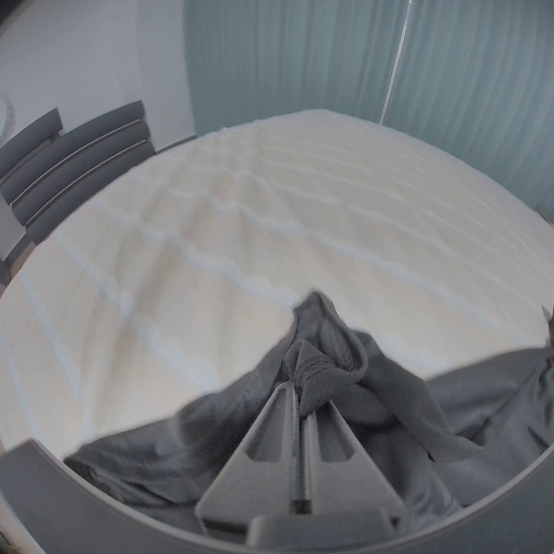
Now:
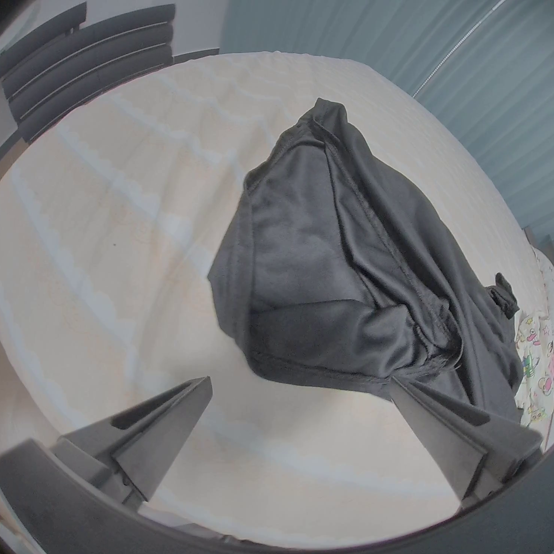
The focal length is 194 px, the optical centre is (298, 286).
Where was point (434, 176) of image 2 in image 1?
[423, 208]
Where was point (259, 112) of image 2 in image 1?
[182, 218]
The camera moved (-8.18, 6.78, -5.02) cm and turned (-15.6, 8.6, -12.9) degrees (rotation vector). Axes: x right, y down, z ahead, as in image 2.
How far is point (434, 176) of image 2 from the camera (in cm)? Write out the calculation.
Match in image 1: (423, 208)
Lens distortion: too large to triangulate
Estimated depth ≈ 30.7 cm
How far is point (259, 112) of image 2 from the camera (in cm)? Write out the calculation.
Match in image 1: (182, 218)
Lens distortion: too large to triangulate
Estimated depth ≈ 19.3 cm
